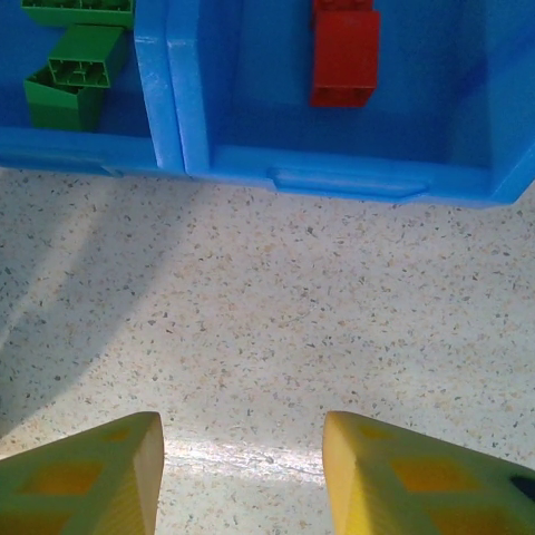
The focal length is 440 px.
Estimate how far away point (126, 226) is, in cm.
26.7
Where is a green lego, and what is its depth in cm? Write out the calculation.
Position in the image: (89, 56)
Edges: (50, 54), (126, 58)
Size in pixels = √((126 - 50)² + (58 - 54)²) = 76 px
Physical size ≈ 4.1 cm
Depth = focal length · physical size / size in pixels = 440 · 4.1 / 76 = 23.7 cm
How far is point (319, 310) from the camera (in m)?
0.260
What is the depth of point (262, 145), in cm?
25.4
